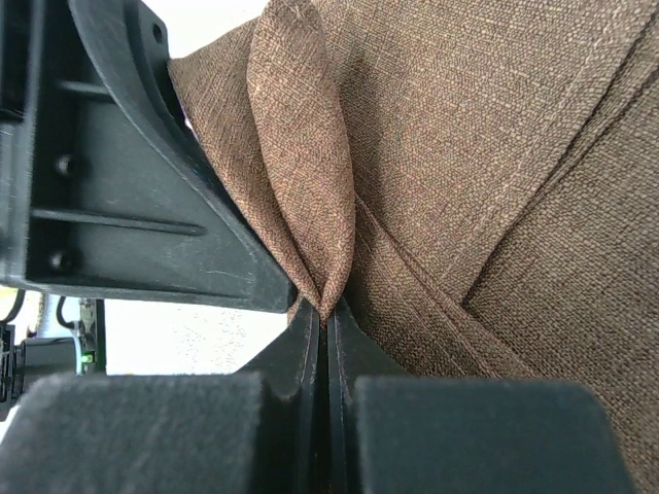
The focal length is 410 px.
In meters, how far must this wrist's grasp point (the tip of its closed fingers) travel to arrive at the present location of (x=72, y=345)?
0.367

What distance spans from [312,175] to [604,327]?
0.085 meters

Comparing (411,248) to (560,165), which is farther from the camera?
(411,248)

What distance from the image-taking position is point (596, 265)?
0.305 feet

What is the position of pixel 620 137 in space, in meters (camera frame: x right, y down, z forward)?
(0.066, -0.026, 0.091)

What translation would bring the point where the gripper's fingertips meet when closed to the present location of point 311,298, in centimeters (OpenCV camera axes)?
(-0.4, -0.5, -2.7)

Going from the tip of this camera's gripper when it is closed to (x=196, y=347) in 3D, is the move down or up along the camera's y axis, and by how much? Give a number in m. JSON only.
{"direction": "down", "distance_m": 0.040}

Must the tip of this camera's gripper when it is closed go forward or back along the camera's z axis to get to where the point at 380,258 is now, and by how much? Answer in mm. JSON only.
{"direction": "back", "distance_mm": 18}

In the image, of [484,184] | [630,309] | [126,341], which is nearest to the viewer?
[630,309]

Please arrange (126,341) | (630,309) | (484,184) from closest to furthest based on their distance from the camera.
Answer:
(630,309) → (484,184) → (126,341)

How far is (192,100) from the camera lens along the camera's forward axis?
5.41 inches

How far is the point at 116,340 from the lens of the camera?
0.371 meters

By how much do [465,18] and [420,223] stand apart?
63 millimetres

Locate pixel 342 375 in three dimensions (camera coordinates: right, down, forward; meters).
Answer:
(0.002, 0.024, 0.078)

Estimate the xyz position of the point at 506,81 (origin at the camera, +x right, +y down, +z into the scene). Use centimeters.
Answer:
(4.9, -4.7, 11.1)

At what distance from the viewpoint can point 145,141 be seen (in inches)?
4.86

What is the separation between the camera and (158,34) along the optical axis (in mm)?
148

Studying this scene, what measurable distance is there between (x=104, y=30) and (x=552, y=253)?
0.137 m

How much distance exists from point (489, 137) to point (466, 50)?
2.8cm

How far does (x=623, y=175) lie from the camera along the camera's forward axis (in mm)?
90

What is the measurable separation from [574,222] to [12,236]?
15.0 centimetres

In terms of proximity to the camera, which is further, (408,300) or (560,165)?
(408,300)

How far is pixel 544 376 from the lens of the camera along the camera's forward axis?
3.87 inches

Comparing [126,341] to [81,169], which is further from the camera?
[126,341]

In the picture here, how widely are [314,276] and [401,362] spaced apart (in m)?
0.037

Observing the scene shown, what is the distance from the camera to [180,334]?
0.266 m

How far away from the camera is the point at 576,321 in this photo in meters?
0.095
